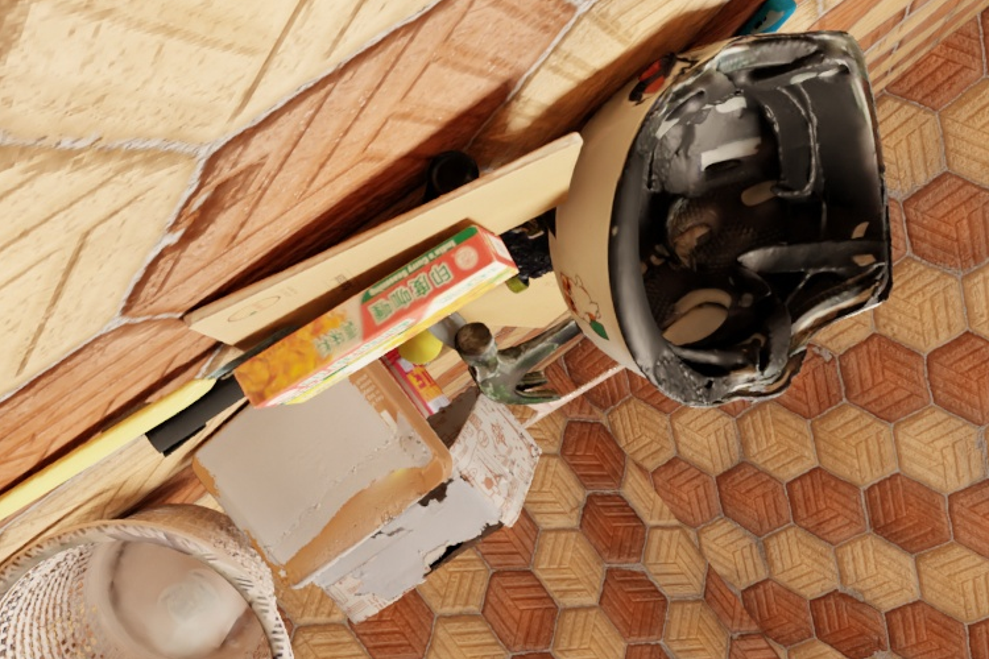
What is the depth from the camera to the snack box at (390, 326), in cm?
67.8
